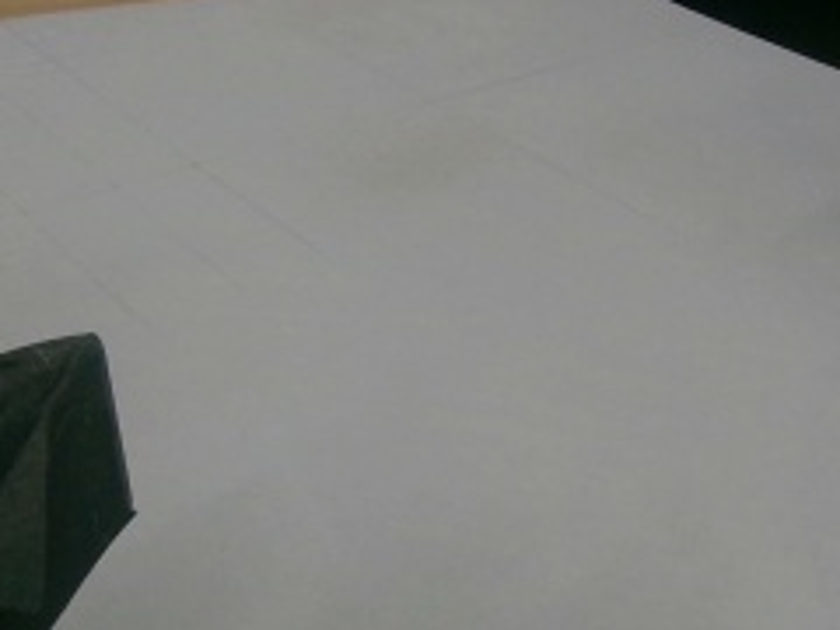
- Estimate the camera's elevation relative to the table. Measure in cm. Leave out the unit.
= 13.6
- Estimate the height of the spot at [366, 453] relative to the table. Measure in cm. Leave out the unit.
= 0.0
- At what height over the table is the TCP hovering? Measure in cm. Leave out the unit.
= 6.7
